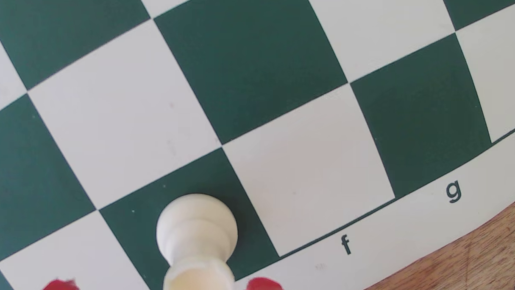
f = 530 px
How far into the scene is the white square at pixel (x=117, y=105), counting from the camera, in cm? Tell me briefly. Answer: The white square at pixel (x=117, y=105) has a depth from the camera of 12.5 cm.
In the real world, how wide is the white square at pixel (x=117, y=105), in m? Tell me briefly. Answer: The breadth of the white square at pixel (x=117, y=105) is about 0.036 m.
